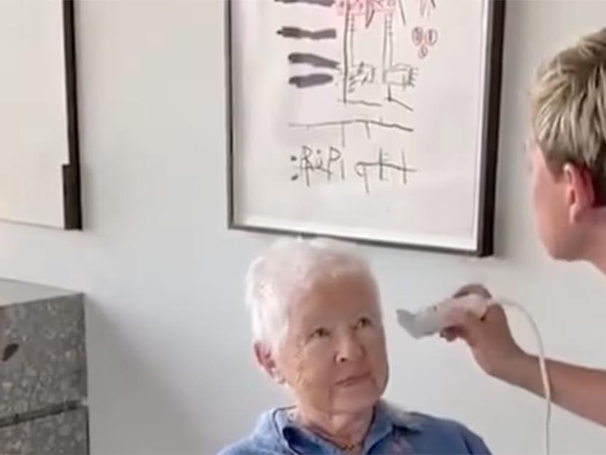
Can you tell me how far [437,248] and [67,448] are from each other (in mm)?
1115

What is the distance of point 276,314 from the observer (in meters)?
1.84

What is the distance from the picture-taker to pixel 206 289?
2.58 meters

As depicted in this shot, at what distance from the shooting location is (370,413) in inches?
72.7

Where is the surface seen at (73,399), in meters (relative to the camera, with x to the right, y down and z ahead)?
(-0.51, 0.39, 2.84)

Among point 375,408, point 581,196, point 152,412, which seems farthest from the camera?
point 152,412

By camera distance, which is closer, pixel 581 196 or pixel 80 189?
pixel 581 196

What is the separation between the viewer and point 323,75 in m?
2.29

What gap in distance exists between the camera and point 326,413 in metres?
1.82

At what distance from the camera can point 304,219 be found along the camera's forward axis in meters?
2.36

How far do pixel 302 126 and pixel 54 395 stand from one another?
91cm

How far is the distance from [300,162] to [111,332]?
69cm

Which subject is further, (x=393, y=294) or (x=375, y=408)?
(x=393, y=294)

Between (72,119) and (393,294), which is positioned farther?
(72,119)

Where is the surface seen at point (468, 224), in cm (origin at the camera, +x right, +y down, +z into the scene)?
(28, 0, 211)

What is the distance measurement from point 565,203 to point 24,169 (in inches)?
65.9

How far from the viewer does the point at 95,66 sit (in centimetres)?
270

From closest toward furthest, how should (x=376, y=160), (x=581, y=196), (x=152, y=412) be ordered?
(x=581, y=196)
(x=376, y=160)
(x=152, y=412)

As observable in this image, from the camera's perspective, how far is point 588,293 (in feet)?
6.57

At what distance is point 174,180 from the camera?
259 centimetres

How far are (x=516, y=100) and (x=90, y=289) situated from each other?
3.81 ft

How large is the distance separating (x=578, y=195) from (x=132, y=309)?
147cm

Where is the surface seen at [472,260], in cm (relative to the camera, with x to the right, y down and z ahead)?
(29, 6, 214)
